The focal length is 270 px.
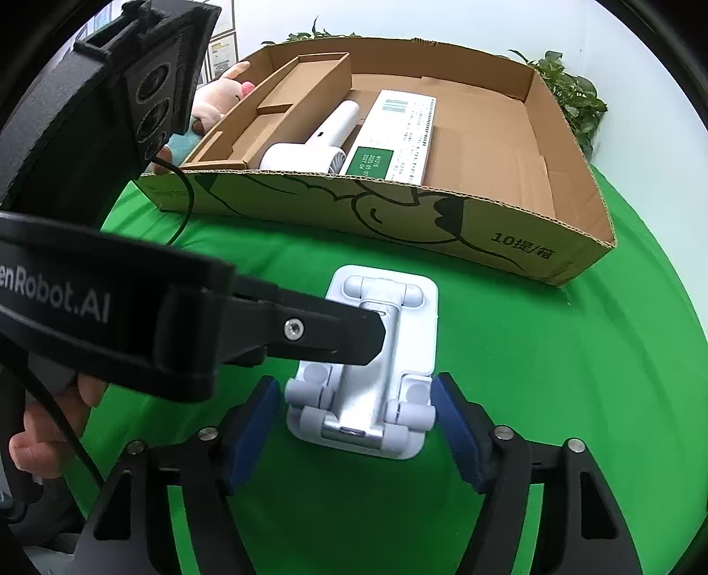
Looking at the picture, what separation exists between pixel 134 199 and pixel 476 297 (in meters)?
0.429

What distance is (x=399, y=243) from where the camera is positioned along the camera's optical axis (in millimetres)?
195

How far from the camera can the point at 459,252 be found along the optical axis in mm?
182

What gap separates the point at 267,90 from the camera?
252 millimetres

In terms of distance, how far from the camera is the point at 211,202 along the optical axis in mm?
212

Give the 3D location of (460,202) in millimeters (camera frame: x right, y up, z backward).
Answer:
(64, 60, -139)

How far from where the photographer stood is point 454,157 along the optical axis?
0.234 meters

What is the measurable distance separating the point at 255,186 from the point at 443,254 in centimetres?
14.9

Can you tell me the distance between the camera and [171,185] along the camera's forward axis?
19.8 cm

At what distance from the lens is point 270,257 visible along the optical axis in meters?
0.199

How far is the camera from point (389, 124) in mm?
226

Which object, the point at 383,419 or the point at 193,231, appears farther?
the point at 193,231

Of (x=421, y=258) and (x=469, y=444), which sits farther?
(x=421, y=258)

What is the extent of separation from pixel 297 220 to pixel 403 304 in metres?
0.116

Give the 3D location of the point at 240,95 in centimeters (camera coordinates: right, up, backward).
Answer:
(-13.6, 25.9, -23.6)

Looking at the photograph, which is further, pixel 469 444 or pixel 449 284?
pixel 449 284

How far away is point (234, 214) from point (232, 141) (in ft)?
0.340

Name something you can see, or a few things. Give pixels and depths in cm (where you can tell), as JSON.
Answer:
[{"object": "green-and-white carton", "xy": [393, 141], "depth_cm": 21.6}, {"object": "folded phone stand", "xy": [380, 362]}, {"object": "white handheld fan", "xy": [309, 146], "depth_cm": 19.6}, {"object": "cardboard box", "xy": [442, 217], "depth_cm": 15.6}, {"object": "plush toy", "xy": [217, 100], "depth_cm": 21.4}, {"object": "green-covered counter", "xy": [552, 376]}]
